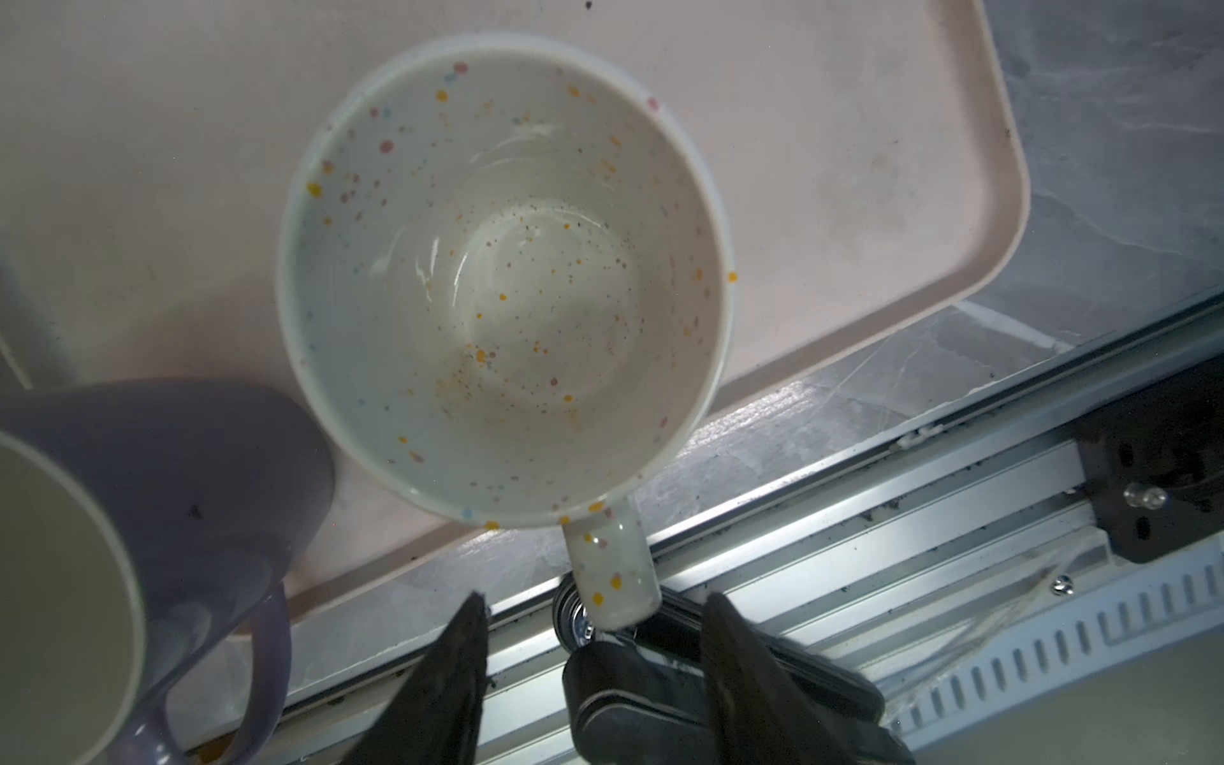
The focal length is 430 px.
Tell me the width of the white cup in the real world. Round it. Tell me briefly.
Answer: Just about 3 inches.
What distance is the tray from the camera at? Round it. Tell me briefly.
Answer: 7 inches or so.
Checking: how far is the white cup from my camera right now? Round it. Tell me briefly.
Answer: About 7 inches from the camera.
